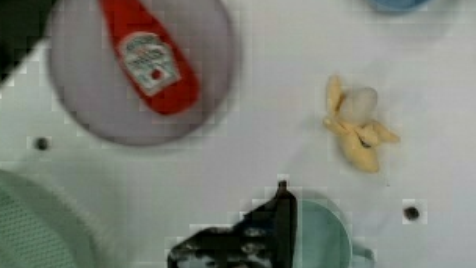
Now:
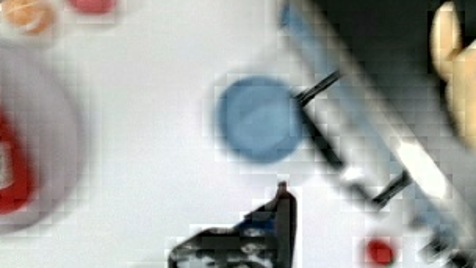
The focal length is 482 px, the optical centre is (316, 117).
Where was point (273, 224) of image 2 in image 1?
on the gripper
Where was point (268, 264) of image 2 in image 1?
on the gripper
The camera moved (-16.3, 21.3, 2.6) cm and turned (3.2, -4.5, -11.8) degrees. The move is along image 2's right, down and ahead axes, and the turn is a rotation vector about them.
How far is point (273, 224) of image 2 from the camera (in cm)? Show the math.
In image 1: it moves with the camera, so can't triangulate
Estimated depth ~ 12.9 cm
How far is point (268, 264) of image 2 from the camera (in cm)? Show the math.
In image 1: it moves with the camera, so can't triangulate
Estimated depth ~ 10.8 cm
